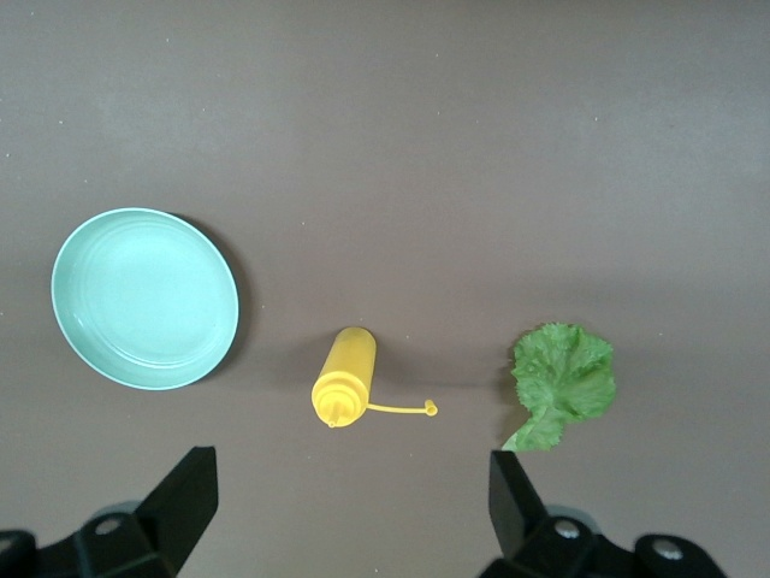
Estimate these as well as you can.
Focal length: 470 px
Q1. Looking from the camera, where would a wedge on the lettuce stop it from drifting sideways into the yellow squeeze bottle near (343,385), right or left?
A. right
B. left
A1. B

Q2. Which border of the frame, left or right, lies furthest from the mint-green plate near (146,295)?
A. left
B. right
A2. B

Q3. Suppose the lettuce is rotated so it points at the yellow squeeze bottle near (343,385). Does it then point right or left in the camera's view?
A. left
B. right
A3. A

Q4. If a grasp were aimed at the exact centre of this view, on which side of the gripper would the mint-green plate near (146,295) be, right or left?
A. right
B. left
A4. B

